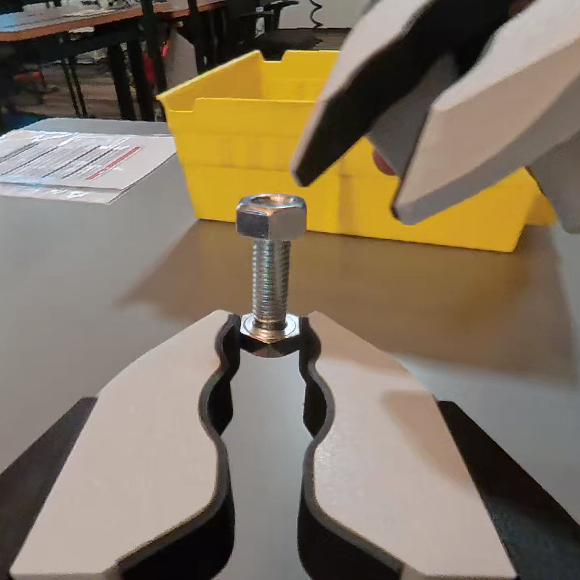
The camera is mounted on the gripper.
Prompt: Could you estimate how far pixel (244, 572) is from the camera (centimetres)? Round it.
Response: The estimated depth of pixel (244, 572) from the camera is 17 centimetres.

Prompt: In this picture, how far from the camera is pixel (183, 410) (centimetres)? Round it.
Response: Pixel (183, 410) sits 9 centimetres from the camera.

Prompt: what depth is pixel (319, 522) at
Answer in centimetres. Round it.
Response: From where the picture was taken, pixel (319, 522) is about 7 centimetres away.

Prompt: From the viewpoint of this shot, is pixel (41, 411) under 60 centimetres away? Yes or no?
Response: Yes.

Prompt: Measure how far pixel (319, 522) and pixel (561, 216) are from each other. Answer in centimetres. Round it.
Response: Pixel (561, 216) lies at a distance from pixel (319, 522) of about 11 centimetres.

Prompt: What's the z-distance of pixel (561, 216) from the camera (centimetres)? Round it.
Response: Looking through the camera, pixel (561, 216) is about 13 centimetres away.

